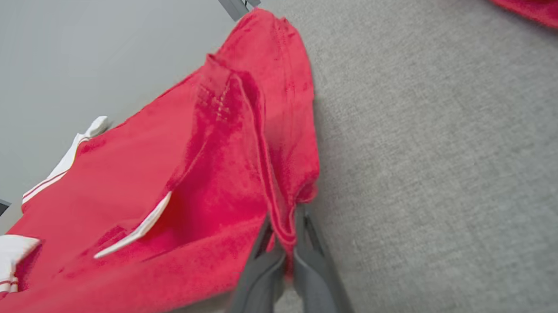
depth at the surface at (98, 254)	17.2cm
greater camera distance (the surface at (205, 142), the surface at (224, 285))	the surface at (205, 142)
the surface at (481, 210)–the surface at (2, 80) distance	91.9cm
measured depth of the surface at (210, 261)	13.3cm
the surface at (481, 210) observed depth	10.2cm
the surface at (2, 80) depth estimate	66.7cm
lens-to-surface at (282, 172) distance	13.1cm
